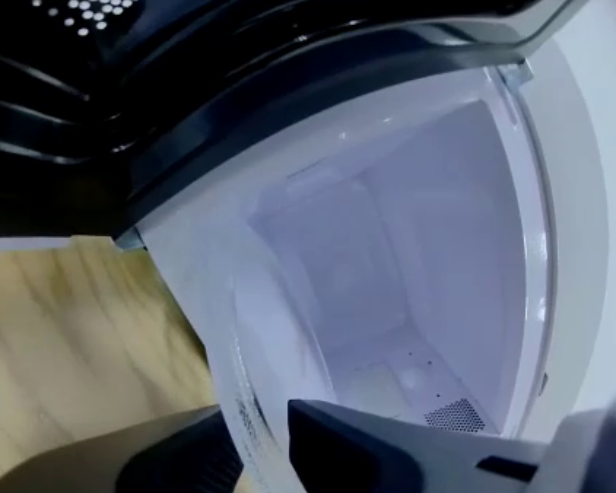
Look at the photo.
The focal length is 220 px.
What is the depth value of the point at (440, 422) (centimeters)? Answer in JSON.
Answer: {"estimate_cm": 18.9}
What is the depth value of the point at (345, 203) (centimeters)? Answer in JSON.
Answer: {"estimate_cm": 36.4}
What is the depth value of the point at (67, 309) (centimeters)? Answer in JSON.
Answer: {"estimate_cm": 5.6}
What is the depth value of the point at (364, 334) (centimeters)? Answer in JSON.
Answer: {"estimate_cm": 38.7}
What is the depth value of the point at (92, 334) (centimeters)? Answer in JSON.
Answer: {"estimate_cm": 6.3}
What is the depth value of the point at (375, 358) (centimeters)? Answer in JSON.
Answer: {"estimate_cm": 33.3}
